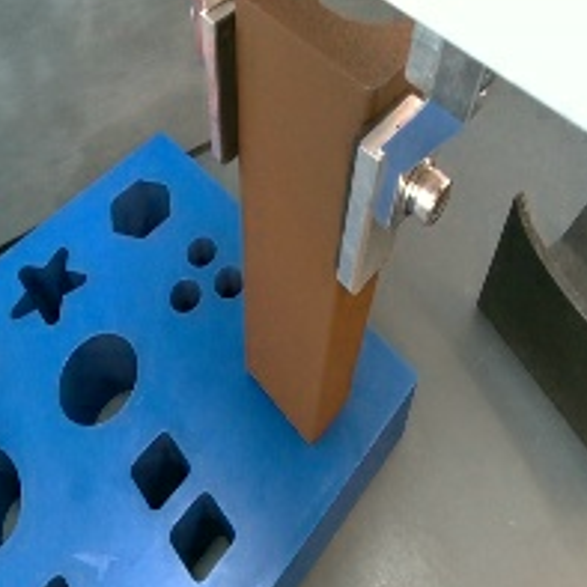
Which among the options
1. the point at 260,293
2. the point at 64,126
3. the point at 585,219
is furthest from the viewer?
the point at 64,126

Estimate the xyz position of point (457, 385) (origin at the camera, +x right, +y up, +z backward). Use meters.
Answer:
(0.102, -0.043, -0.298)

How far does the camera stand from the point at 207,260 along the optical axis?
1.000ft

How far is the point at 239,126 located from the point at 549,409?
0.783ft

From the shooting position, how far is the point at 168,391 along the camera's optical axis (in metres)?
0.242

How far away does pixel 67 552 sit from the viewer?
0.204m

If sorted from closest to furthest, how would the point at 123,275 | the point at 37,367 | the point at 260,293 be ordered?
the point at 260,293, the point at 37,367, the point at 123,275

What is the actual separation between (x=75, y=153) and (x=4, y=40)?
8.0 cm

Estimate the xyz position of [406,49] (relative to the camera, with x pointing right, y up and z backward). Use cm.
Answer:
(2.8, 4.6, -11.8)

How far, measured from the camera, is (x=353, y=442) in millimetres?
228

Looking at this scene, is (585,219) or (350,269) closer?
(350,269)

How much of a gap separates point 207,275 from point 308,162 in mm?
154

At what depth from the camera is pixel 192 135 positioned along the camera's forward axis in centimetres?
39.6

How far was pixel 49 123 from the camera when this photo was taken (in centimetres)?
35.7

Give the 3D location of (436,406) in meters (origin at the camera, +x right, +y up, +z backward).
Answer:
(0.087, -0.052, -0.291)

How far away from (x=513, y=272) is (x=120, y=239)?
24.3 cm

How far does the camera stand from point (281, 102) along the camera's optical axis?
0.132 metres

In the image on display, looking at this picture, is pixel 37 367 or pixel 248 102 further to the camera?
pixel 37 367

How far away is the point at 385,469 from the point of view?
10.77 inches

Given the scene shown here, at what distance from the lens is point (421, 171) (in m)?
0.115

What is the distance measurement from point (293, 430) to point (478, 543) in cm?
11.2

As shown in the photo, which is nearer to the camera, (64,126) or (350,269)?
(350,269)

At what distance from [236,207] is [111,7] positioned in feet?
0.596
